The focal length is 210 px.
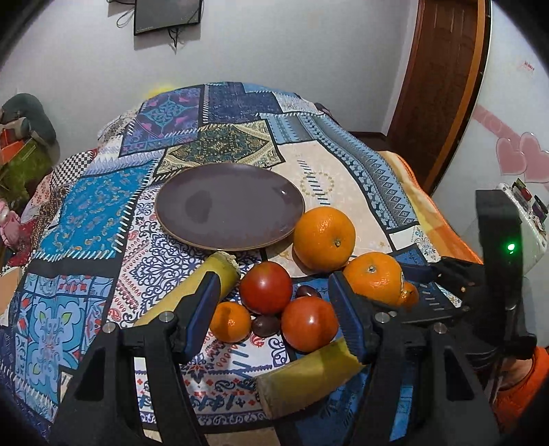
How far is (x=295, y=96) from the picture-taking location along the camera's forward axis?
623 mm

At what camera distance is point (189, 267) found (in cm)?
19.8

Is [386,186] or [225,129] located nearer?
[386,186]

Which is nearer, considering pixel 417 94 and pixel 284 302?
pixel 284 302

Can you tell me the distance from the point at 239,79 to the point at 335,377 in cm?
152.2

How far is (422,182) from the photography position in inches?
64.66

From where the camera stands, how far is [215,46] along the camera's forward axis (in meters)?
0.932

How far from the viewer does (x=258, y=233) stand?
24.0 centimetres

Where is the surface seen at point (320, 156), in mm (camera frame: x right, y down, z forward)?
(85, -120, 375)

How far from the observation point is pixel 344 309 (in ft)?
0.292

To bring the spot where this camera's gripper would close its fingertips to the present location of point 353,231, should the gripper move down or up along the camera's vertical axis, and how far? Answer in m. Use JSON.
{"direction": "up", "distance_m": 0.024}

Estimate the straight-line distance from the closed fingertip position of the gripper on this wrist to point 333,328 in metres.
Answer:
0.069

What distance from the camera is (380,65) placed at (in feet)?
4.512

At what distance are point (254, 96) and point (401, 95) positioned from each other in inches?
75.37

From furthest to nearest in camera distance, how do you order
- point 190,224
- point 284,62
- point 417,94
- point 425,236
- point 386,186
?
point 417,94, point 284,62, point 386,186, point 425,236, point 190,224

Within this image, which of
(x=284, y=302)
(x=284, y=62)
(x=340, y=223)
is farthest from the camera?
(x=284, y=62)

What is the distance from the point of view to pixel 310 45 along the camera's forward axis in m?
1.113

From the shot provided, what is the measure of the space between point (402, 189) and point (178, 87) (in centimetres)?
136.5

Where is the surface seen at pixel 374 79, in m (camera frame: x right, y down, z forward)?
(0.925, -1.324, 1.485)

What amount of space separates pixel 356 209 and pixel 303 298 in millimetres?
171

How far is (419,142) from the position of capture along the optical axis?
1.570m

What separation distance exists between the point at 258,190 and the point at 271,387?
9.95 inches

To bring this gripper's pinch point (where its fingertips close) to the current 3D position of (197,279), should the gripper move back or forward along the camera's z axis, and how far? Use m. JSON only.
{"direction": "forward", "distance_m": 0.033}

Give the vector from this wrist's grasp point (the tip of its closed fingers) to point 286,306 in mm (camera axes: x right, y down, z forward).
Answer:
(10, 35, 33)

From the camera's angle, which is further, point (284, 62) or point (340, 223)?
point (284, 62)

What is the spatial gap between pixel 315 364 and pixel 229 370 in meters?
0.065

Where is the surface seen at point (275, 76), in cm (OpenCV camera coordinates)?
(-0.2, -102.6, 123.9)
